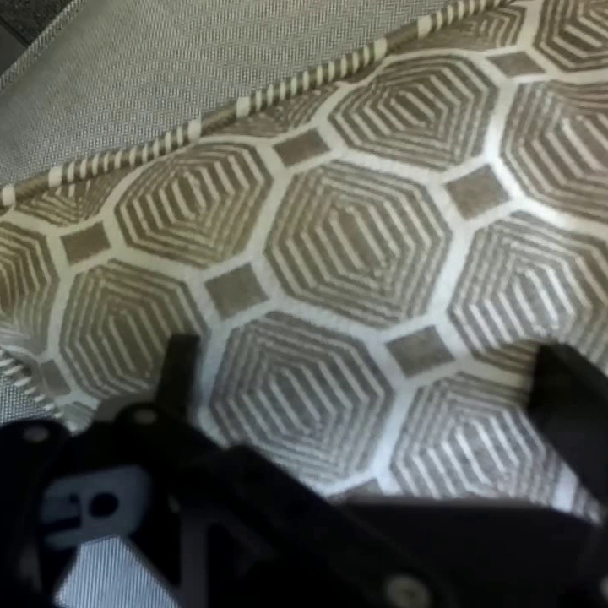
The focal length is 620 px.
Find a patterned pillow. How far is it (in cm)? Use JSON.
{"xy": [482, 192], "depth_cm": 16.2}
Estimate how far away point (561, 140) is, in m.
0.16
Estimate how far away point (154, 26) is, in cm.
26.0
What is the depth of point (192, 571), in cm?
10.0
